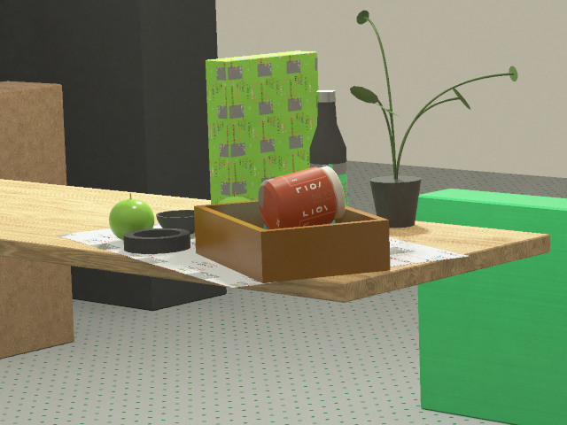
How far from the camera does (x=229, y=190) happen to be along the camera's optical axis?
3.71 meters

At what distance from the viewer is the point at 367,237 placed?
3295mm

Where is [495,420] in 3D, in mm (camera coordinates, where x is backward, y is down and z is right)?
(-4910, 452, 461)

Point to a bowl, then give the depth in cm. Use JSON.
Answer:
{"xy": [177, 220], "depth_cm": 368.0}

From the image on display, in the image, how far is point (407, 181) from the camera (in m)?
3.69

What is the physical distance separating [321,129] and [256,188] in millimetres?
170

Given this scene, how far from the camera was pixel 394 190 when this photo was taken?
3.69 m

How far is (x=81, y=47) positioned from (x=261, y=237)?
10.506 feet

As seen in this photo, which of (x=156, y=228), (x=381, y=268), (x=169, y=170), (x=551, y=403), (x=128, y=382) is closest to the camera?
(x=381, y=268)

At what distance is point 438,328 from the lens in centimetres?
498.4

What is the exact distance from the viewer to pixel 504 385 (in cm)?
488.1

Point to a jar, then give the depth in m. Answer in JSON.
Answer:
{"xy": [302, 198], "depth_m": 3.341}

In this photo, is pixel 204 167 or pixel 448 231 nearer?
pixel 448 231

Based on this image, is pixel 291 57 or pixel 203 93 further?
pixel 203 93

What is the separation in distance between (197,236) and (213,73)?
1.075 feet

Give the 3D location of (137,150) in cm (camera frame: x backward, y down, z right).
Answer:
(-625.5, -17.0, -40.4)

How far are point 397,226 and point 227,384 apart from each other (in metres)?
1.73

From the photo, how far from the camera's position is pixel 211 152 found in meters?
3.73

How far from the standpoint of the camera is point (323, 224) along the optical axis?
3.38 metres
